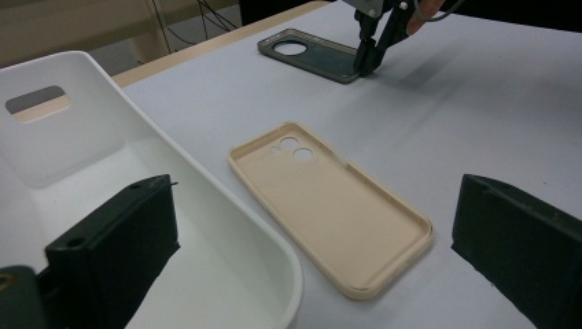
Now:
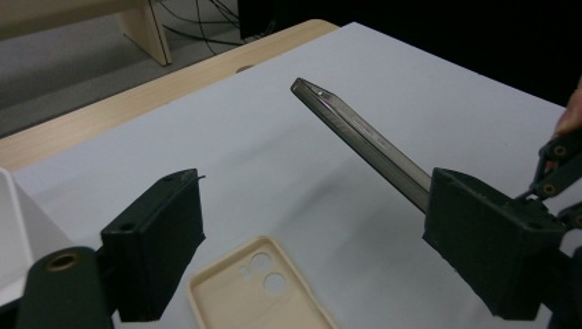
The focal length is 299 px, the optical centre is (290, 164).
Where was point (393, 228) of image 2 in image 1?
[403, 115]
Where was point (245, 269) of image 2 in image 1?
[275, 148]
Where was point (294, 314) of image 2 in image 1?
[322, 171]
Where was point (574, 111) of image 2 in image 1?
moved
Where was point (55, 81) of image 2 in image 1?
hidden
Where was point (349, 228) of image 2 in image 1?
[363, 118]
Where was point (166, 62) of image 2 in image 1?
hidden
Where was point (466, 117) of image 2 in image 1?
[460, 43]
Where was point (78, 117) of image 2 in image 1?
[116, 79]
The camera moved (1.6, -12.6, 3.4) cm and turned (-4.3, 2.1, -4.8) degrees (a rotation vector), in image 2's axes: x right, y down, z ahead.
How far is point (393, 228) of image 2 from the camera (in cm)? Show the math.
Same point in image 1: (403, 115)
Lens distortion: small
With the camera's turn undone = (403, 115) rotated by (4.3, -2.1, 4.8) degrees = (397, 102)
Disparity in y = 102 - 228 = -126 px
Pixels from centre = 102 - 164 = -62 px
Depth = (focal length · move down - pixels from centre · move ahead) / disparity = (299 · (-12.6) - (-62) · 3.4) / (-126) = (-3767.4 - (-210.8)) / (-126) = -3556.6 / (-126) = 28.2 cm
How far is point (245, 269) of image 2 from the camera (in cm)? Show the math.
Same point in image 1: (275, 148)
Lens distortion: small
With the camera's turn undone = (275, 148) rotated by (4.3, -2.1, 4.8) degrees = (266, 124)
Disparity in y = 124 - 269 = -145 px
Pixels from centre = 124 - 164 = -40 px
Depth = (focal length · move down - pixels from centre · move ahead) / disparity = (299 · (-12.6) - (-40) · 3.4) / (-145) = (-3767.4 - (-136)) / (-145) = -3631.4 / (-145) = 25.0 cm
